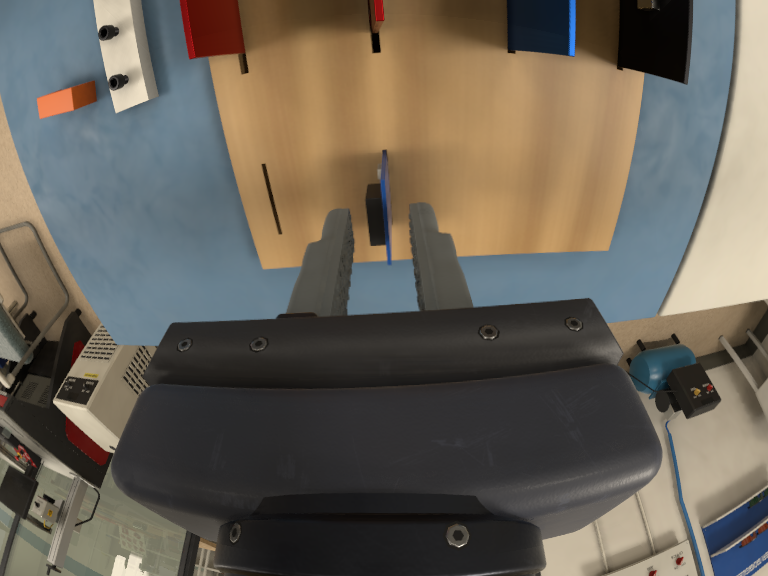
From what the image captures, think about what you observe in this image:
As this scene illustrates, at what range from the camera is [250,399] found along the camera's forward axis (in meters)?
0.062

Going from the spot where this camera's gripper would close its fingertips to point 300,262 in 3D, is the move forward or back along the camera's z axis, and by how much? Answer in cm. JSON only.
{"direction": "forward", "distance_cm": 6.7}

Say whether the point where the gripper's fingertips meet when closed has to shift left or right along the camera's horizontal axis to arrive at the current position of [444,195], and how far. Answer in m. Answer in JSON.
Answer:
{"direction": "right", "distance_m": 0.037}

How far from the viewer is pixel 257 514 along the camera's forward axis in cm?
4.5

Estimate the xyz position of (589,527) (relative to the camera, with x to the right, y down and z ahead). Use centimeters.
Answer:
(96.1, 112.0, 116.2)

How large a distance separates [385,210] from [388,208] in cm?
1.5

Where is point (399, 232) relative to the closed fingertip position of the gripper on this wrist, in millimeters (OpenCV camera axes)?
(11, -4, 53)

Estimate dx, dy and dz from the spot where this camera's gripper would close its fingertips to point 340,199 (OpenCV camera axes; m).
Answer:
(-0.024, -0.022, 0.039)

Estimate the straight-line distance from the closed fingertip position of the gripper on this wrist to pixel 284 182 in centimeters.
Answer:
7.2

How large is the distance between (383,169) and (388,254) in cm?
4.2

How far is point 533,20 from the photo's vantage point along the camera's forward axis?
111 mm

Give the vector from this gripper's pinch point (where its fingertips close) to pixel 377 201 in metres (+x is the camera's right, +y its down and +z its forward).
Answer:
(-0.002, -0.010, -0.004)

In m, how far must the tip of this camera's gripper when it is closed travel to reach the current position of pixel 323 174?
0.056

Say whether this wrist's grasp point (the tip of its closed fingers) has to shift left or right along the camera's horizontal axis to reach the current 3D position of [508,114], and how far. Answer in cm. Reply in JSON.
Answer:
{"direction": "right", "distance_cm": 6.9}

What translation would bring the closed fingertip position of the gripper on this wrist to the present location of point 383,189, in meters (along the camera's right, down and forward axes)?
(0.001, -0.014, -0.011)

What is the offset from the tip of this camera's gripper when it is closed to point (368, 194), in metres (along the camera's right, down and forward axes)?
(-0.006, -0.014, -0.001)

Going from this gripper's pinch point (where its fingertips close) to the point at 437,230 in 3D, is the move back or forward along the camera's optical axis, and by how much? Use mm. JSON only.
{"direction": "back", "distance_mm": 27}

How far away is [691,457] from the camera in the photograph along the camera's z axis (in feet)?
4.148

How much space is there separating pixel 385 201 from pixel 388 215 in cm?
1.3

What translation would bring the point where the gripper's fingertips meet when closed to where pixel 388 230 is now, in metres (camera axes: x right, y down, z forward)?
(0.003, 0.003, 0.002)
